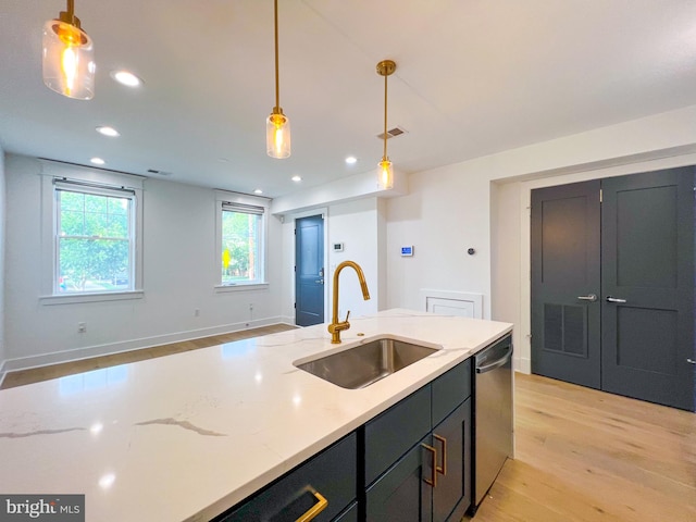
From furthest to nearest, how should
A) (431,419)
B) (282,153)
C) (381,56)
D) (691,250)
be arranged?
(691,250) > (381,56) > (282,153) > (431,419)

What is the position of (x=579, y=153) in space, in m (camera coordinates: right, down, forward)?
(2.27, -1.05, 2.87)

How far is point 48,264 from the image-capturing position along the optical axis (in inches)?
145

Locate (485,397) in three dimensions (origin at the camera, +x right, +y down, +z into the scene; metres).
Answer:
(0.74, 0.73, 1.58)

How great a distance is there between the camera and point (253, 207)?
18.8 feet

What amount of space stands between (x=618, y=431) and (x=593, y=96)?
2590 mm

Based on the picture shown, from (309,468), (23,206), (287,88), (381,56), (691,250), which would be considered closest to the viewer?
(309,468)

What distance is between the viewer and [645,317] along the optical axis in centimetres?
276

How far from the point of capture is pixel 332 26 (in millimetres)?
1574

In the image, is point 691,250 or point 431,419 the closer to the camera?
point 431,419

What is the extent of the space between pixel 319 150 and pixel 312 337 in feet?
7.95

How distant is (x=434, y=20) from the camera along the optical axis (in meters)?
1.54

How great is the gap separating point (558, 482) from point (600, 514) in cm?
24

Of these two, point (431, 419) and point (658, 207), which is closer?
point (431, 419)

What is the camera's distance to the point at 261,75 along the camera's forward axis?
1.98 m

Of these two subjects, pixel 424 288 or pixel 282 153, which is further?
pixel 424 288

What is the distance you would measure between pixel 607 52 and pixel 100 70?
316 cm

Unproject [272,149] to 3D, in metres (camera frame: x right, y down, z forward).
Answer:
(-0.36, -0.54, 1.41)

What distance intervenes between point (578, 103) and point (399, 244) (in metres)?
2.50

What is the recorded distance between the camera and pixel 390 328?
1.81 meters

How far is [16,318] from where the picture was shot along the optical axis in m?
3.50

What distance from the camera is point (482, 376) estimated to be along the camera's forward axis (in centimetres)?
153

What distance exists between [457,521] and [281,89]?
2796 mm
